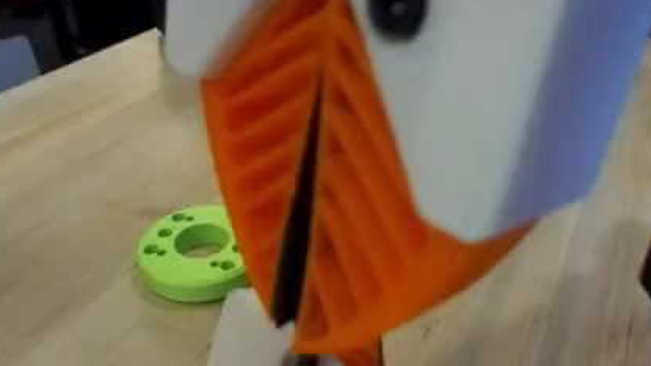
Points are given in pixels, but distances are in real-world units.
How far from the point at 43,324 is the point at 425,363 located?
0.803 ft

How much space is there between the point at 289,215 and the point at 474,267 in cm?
5.0

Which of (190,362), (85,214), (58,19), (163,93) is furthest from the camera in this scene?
(58,19)

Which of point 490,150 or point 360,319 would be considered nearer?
point 490,150

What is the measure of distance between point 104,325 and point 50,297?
0.05 m

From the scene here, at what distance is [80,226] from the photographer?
18.17 inches

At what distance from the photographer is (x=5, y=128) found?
590 millimetres

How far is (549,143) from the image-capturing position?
0.277 ft

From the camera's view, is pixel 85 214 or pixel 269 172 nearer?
pixel 269 172

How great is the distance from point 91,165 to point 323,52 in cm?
46.2

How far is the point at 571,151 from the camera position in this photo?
90 millimetres

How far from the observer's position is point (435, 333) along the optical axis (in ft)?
1.20

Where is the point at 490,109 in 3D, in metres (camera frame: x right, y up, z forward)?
(0.024, 0.011, 0.082)

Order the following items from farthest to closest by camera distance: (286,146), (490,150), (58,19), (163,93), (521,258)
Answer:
(58,19) > (163,93) > (521,258) > (286,146) > (490,150)

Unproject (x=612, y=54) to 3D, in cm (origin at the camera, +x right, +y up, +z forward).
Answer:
(4.3, 1.9, 8.3)

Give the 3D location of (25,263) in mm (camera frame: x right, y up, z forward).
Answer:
(-213, -58, 426)

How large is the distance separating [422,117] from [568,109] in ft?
0.07

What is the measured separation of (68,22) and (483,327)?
2860mm

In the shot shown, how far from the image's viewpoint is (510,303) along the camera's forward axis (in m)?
0.39

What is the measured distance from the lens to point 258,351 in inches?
4.72

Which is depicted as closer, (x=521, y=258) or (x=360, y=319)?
(x=360, y=319)

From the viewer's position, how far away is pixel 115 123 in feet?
1.98

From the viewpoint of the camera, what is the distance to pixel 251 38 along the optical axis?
0.434ft
